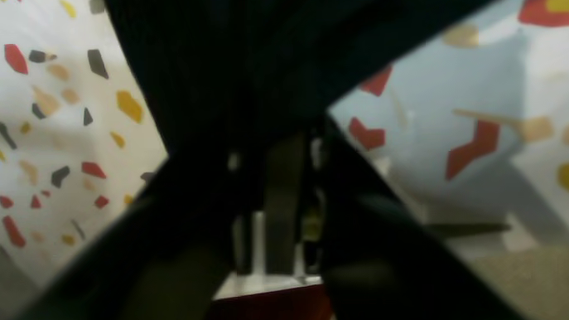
Guess how far the point at x=122, y=169 is from the lens. [centimetres]

20.1

Depth reading at the point at x=382, y=33 (centimetres)?

12.2

Straight-line distance, the point at x=447, y=42 to the point at x=382, y=33 (centimetres)?

1.7

how far away is the point at x=465, y=113 from the camera in this shot
[centimetres]

12.9

Estimate depth: the point at x=369, y=116. [centimetres]

14.2

Depth check: which is nearer the camera, the point at x=65, y=158 or the point at x=447, y=42?

point at x=447, y=42

